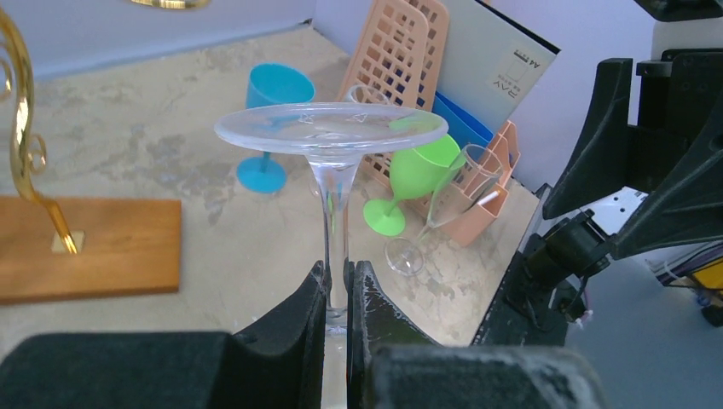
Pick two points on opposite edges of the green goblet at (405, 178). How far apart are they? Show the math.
True size ≈ 6.4 cm
Edges: (389, 167), (426, 194)
Size in the image = √((426 - 389)² + (194 - 167)²) = 46 px
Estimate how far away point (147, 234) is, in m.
0.41
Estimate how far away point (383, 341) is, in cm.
7.6
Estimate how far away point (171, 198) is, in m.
0.48
